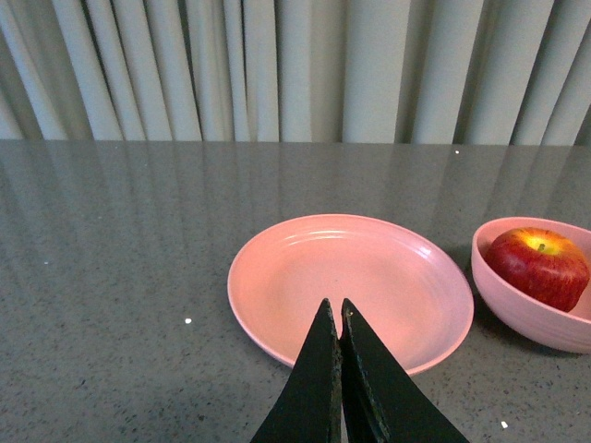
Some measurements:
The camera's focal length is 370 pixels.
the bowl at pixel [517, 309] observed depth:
25.1 cm.
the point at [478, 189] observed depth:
52.6 cm.
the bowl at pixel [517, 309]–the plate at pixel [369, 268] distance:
13.0 cm.
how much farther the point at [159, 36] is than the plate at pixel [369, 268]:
22.0 cm.
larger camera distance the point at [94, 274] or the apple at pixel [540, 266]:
The point at [94, 274].
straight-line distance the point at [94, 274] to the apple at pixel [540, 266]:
37.8 cm.
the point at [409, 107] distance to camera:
67.3 cm.
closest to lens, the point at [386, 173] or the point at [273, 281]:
The point at [273, 281].
